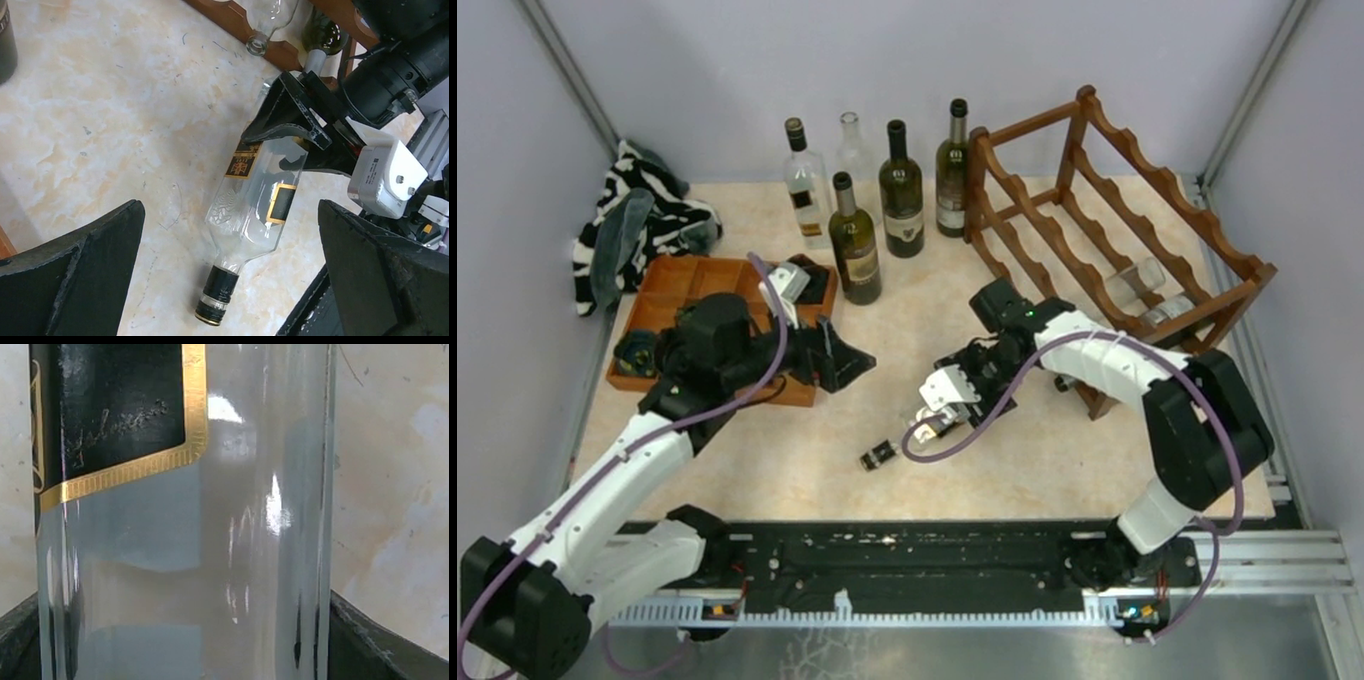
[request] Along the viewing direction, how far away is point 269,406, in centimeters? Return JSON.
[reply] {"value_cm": 10.9}
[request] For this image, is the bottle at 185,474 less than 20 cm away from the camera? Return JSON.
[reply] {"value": true}
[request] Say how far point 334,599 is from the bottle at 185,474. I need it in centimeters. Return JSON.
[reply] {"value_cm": 5.4}
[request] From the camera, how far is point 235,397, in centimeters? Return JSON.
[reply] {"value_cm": 10.7}
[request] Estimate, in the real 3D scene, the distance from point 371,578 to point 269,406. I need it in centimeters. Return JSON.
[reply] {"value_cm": 13.4}
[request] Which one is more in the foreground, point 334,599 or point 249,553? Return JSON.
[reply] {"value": "point 249,553"}
